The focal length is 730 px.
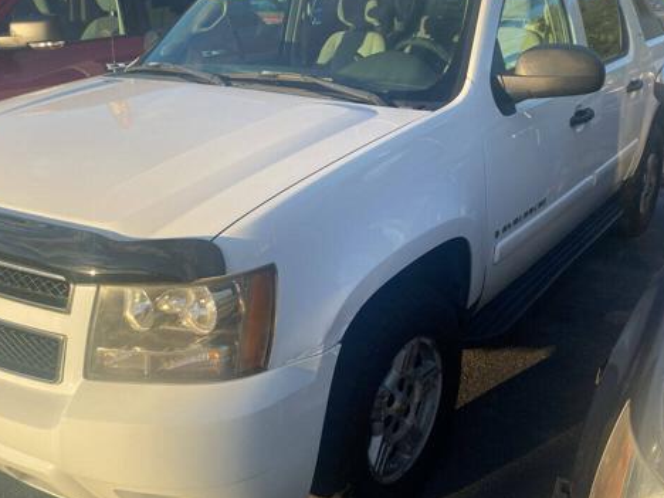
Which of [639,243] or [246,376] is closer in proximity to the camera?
[246,376]

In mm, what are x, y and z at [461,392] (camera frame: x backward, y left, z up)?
(-3217, -565, -623)

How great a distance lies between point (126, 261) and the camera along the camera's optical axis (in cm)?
164

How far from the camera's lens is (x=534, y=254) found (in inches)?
128

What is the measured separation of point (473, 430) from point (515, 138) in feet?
3.81

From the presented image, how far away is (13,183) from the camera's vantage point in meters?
1.98

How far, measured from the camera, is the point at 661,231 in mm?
5317

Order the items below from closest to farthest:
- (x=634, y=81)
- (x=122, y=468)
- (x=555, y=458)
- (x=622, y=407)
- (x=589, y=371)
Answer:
1. (x=622, y=407)
2. (x=122, y=468)
3. (x=555, y=458)
4. (x=589, y=371)
5. (x=634, y=81)

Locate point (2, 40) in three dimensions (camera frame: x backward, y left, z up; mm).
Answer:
(-4790, 2182, 1379)

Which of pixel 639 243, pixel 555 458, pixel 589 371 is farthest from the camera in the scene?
pixel 639 243

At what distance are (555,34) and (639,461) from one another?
261 cm

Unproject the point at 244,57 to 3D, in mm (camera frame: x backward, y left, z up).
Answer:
(-3270, 392, 861)

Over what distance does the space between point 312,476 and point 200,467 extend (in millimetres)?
357

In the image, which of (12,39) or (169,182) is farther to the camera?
(12,39)

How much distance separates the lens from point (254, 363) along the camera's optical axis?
1.69 meters

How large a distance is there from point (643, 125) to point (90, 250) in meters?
3.83

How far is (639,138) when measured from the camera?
14.7 feet

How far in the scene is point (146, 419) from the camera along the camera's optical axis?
64.6 inches

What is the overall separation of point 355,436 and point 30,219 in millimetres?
1028

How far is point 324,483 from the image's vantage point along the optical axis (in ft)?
6.60

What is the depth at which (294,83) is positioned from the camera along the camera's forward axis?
112 inches

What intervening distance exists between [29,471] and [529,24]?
259 cm

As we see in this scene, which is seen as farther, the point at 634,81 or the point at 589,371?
the point at 634,81
